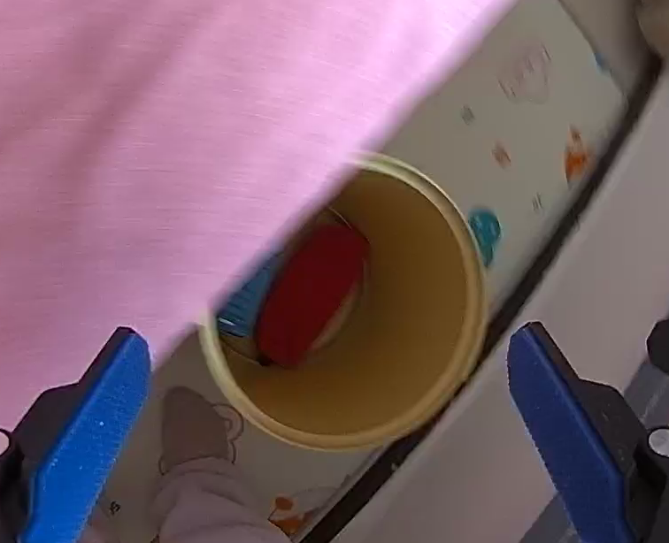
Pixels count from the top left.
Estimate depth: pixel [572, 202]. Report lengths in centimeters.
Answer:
91.5 centimeters
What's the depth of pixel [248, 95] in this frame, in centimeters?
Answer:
20.5 centimeters
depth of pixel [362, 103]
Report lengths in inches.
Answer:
9.5 inches
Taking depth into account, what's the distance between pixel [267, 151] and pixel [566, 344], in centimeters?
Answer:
61.8 centimeters
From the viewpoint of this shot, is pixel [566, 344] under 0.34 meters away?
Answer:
Nope
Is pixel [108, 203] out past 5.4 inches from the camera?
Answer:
Yep
